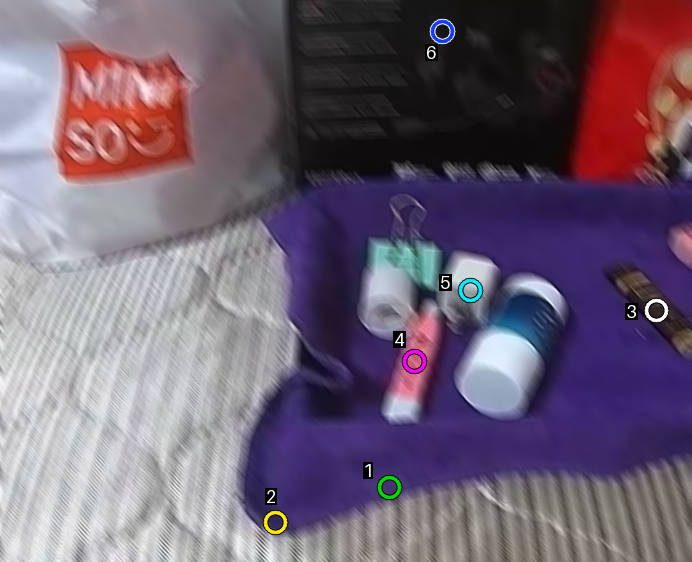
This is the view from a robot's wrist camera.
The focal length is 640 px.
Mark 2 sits 10.6 inches from the camera.
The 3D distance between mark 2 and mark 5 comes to 6.5 inches.
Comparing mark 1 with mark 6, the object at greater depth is mark 6.
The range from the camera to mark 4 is 13.0 inches.
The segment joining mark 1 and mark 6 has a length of 11.6 inches.
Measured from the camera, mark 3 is 13.8 inches away.
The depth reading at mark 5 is 13.8 inches.
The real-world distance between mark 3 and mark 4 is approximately 6.0 inches.
